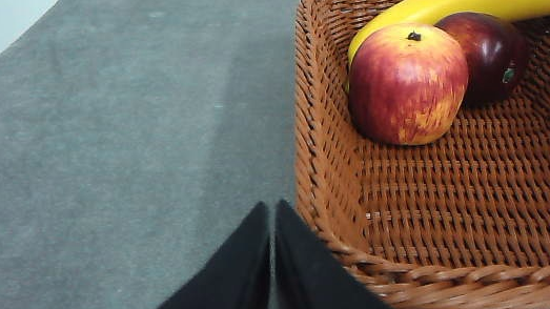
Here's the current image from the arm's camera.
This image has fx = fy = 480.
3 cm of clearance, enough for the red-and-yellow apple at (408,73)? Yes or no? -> No.
